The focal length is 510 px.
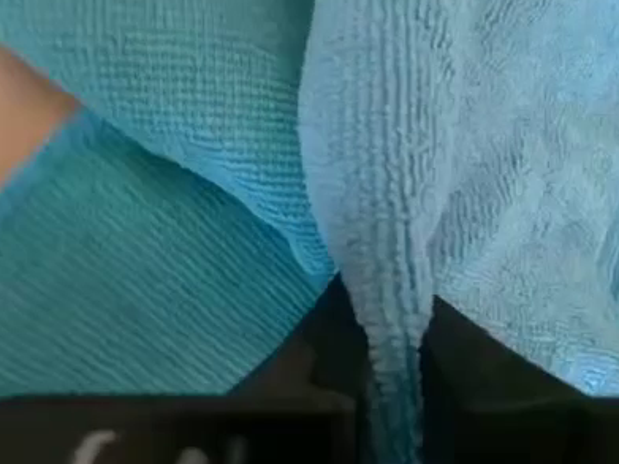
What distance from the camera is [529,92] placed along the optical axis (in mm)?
152

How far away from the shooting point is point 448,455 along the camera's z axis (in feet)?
0.23

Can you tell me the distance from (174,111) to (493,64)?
3.62 inches

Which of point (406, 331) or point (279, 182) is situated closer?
point (406, 331)

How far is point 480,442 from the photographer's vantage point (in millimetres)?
60

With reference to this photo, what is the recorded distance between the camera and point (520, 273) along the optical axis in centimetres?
15.3

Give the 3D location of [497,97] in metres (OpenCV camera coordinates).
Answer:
(0.055, -0.039, 0.145)

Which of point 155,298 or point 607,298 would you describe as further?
point 607,298

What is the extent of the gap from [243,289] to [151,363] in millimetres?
26

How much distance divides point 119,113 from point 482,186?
96 mm

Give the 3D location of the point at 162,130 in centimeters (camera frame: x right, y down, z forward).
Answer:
(-3.0, -2.0, 10.4)

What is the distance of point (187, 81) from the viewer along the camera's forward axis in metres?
0.10

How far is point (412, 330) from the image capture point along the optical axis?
0.08 meters

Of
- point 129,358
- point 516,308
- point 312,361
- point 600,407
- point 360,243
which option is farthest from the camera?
point 516,308

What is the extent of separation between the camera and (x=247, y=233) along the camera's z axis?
12.3cm

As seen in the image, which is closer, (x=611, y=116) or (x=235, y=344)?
(x=235, y=344)

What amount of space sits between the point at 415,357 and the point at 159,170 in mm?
68

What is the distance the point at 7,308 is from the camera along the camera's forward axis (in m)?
0.10

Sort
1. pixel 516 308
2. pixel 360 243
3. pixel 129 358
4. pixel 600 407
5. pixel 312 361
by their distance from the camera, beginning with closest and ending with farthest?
pixel 600 407, pixel 312 361, pixel 360 243, pixel 129 358, pixel 516 308

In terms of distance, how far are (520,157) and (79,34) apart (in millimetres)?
120

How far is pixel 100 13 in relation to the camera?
0.10 metres

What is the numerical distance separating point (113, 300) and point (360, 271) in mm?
55

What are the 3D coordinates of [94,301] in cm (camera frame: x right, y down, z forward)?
(-4.5, 1.5, 11.0)
